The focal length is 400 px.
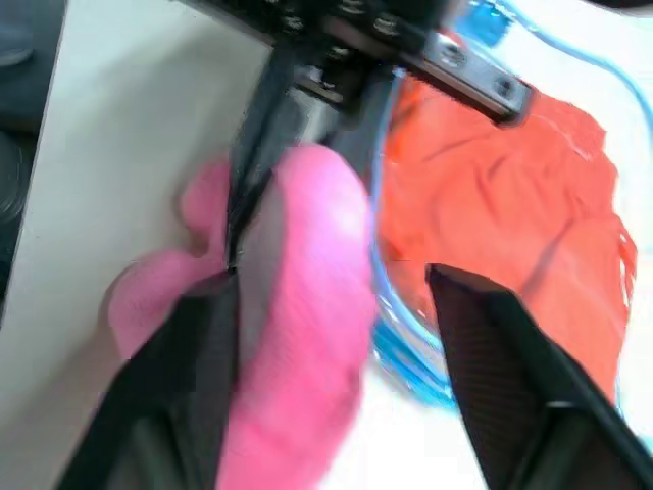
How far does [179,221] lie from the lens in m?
0.152

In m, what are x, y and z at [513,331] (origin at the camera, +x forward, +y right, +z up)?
(0.067, 0.033, -0.015)

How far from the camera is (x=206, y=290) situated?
0.077m

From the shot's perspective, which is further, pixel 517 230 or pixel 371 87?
pixel 517 230

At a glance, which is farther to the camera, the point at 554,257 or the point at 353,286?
the point at 554,257

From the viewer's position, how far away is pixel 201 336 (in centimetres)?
6.6

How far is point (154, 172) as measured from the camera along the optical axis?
15.8 cm

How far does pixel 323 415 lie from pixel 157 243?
0.093 m

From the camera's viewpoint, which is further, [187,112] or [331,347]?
[187,112]

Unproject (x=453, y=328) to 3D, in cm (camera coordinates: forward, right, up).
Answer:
(8.5, 2.8, -1.8)

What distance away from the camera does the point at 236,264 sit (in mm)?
92

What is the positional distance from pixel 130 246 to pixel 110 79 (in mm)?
77

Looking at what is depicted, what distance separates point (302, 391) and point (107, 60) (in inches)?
6.46

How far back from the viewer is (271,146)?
105 millimetres

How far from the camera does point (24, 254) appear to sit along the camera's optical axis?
12.6 centimetres

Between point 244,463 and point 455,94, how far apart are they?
11.1cm

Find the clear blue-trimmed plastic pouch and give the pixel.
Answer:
[407, 336]

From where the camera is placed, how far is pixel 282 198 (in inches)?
3.31
